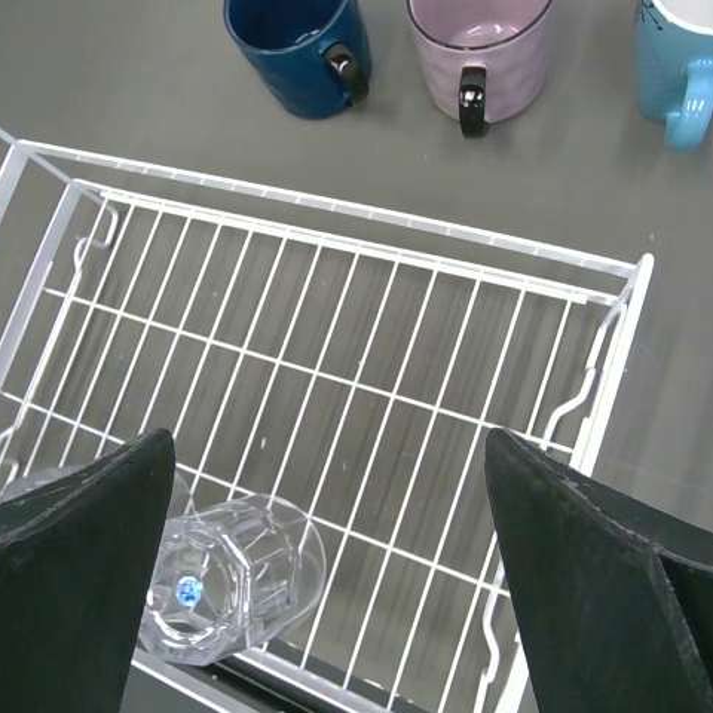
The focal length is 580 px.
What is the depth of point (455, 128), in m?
0.421
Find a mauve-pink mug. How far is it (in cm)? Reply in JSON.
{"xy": [483, 48], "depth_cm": 33.5}
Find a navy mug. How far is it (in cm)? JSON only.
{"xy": [305, 45], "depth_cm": 37.1}
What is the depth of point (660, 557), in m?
0.072
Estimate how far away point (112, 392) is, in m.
0.455
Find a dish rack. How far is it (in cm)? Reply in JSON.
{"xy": [324, 370], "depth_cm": 41.1}
